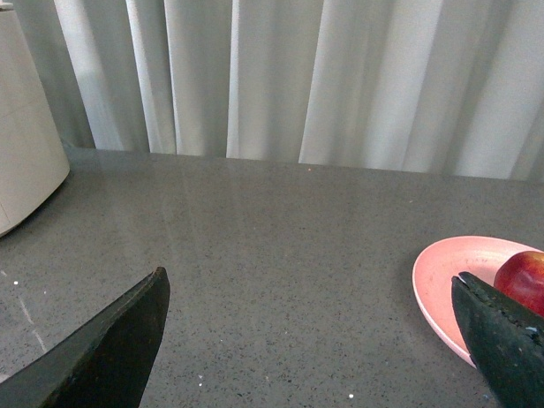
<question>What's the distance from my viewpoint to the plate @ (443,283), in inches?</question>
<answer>Roughly 16.9 in from the viewpoint.</answer>
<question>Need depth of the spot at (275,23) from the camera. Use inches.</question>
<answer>I'd say 23.9 in.</answer>
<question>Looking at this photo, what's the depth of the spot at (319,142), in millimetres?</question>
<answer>Estimated at 710 mm.</answer>
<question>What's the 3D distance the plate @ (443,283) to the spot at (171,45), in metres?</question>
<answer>Approximately 0.576 m.</answer>
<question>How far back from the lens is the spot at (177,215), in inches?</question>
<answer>Roughly 22.6 in.</answer>
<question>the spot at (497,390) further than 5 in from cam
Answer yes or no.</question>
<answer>no</answer>
